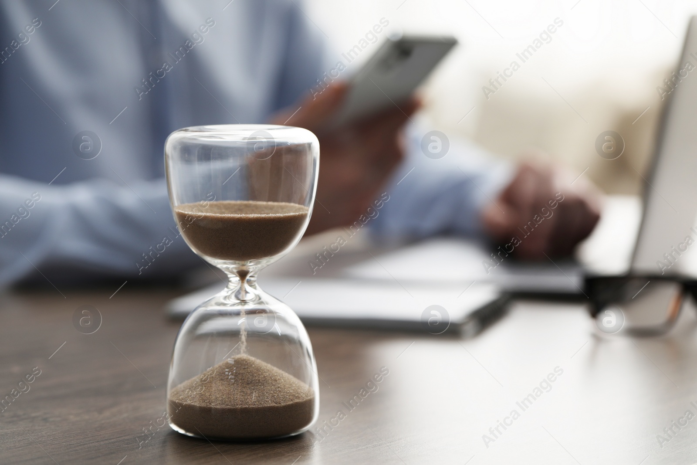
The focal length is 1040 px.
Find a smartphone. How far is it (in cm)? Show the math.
Position in the image: (392, 74)
Opposite edges: (333, 122), (454, 37)
Size in the image = √((454 − 333)² + (122 − 37)²) = 148 px
Real size ≈ 9.8 cm
Depth = focal length × real size ÷ size in the image = 1040 × 9.8 ÷ 148 = 68.9 cm
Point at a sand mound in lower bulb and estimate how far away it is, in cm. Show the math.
Position in the image: (242, 402)
Opposite edges: (169, 404), (313, 399)
Size in the image = √((313 − 169)² + (404 − 399)²) = 144 px
Real size ≈ 6.5 cm
Depth = focal length × real size ÷ size in the image = 1040 × 6.5 ÷ 144 = 46.9 cm
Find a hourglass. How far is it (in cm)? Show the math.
Position in the image: (242, 320)
Opposite edges: (242, 125), (242, 437)
Size in the image = 437 − 125 = 312 px
Real size ≈ 14.1 cm
Depth = focal length × real size ÷ size in the image = 1040 × 14.1 ÷ 312 = 47.0 cm
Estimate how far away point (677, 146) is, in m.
0.629
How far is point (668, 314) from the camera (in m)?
0.626
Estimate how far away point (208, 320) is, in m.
0.477
